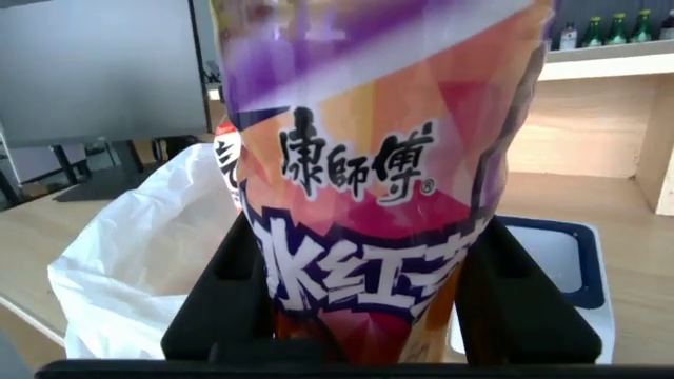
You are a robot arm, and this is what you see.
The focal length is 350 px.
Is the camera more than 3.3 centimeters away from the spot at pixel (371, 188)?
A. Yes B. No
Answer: A
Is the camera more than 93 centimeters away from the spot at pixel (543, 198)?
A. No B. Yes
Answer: A
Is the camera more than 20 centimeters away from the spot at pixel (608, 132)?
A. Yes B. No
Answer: A
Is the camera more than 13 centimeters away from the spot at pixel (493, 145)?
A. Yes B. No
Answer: B
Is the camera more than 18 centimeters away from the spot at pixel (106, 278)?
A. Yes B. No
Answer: A
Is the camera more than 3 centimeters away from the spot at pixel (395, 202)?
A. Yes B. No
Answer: A
